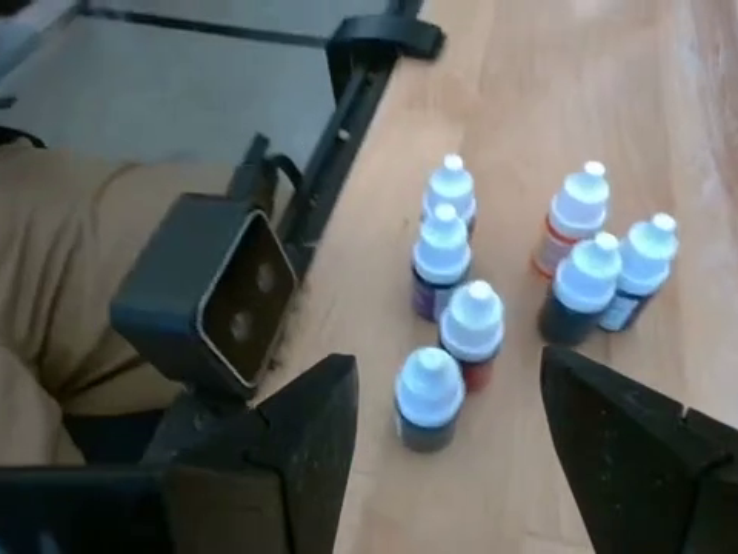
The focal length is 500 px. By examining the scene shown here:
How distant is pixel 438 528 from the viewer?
0.140 metres

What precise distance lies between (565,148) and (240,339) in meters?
0.167

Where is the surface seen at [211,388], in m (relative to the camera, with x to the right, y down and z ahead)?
(-0.048, 0.034, 0.155)

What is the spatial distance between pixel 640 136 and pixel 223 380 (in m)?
0.209

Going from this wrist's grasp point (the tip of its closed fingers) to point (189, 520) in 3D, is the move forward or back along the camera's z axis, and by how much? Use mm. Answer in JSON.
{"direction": "back", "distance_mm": 68}

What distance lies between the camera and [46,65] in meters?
1.780

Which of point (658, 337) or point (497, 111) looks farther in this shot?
point (497, 111)

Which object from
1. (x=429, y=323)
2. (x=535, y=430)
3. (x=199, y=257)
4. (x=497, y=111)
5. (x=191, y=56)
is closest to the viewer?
(x=199, y=257)

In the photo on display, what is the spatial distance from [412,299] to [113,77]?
1886 millimetres

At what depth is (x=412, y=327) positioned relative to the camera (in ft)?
0.580

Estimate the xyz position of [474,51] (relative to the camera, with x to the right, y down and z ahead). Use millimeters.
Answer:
(58, -124, 271)

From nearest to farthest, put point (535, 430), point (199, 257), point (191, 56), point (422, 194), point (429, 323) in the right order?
point (199, 257) → point (535, 430) → point (429, 323) → point (422, 194) → point (191, 56)

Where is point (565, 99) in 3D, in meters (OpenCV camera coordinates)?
(0.098, -0.089, 0.243)

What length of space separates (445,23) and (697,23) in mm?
146

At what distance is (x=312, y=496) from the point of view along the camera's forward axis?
72 mm

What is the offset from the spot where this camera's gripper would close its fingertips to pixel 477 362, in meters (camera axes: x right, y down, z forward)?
(0.013, 0.006, 0.034)

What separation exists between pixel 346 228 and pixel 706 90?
199 millimetres

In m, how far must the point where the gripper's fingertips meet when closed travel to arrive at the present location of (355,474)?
0.062

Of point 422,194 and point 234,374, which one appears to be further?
point 422,194

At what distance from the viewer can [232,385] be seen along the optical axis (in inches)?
5.84

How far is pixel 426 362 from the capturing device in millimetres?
124

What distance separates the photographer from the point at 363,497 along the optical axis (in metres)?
0.146

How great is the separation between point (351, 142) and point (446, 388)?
0.146 m

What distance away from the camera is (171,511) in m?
0.037

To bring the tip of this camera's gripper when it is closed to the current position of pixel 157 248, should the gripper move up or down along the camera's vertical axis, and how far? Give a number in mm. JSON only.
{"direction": "up", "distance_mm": 27}

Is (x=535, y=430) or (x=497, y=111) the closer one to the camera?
(x=535, y=430)

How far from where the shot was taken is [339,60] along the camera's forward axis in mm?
282
